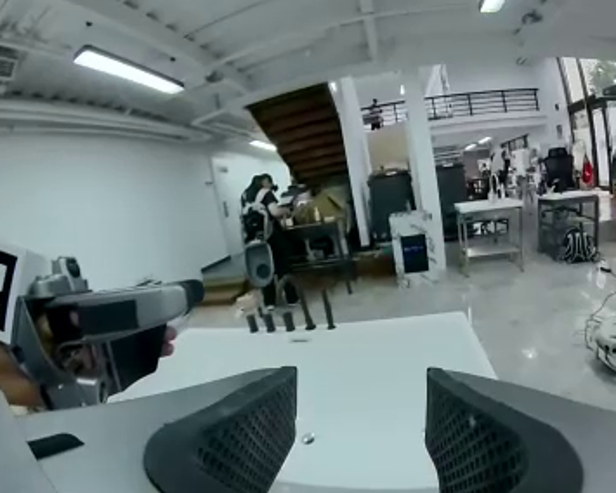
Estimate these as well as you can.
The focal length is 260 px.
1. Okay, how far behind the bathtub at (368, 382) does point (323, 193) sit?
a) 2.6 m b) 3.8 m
a) 2.6 m
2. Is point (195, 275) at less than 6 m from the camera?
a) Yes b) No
a) Yes
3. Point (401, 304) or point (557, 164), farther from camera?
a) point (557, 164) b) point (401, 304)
a) point (557, 164)
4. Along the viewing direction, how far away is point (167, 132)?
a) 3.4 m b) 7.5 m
a) 3.4 m
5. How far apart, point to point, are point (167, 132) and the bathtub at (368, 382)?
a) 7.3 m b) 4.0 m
b) 4.0 m
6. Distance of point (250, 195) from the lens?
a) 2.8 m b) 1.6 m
a) 2.8 m
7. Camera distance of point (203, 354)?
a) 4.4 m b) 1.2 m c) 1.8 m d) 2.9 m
b) 1.2 m
